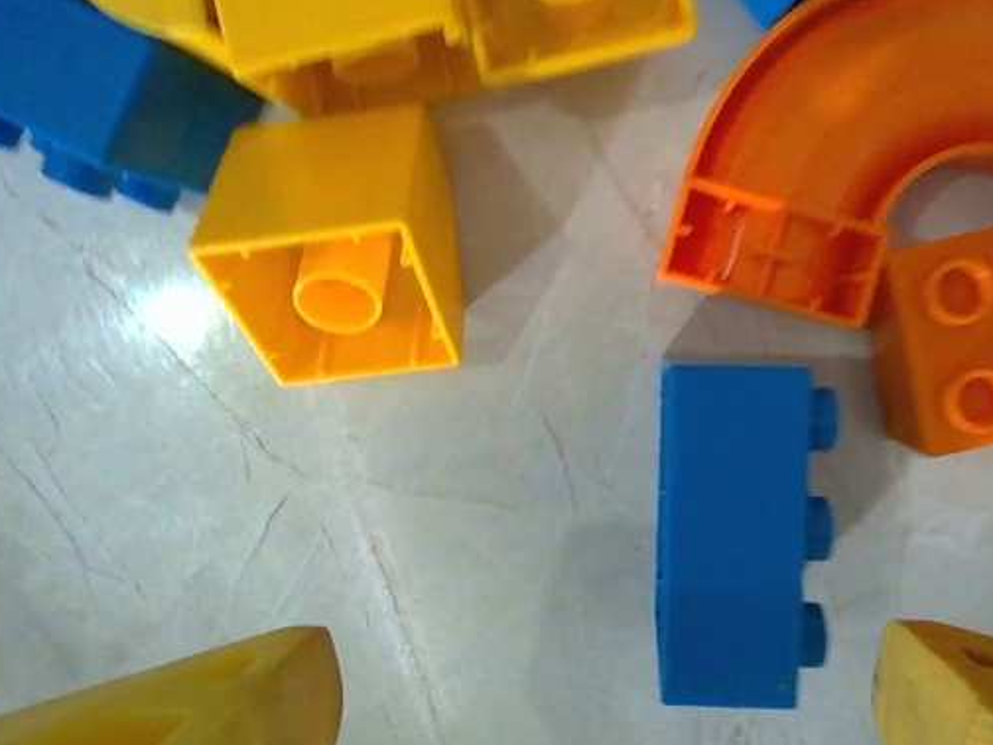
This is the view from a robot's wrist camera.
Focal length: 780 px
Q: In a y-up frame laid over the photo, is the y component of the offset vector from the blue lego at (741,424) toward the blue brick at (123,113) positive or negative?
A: positive
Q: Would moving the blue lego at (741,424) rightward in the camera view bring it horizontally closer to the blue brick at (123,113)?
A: no
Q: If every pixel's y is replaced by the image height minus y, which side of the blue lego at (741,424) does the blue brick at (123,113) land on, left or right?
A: left
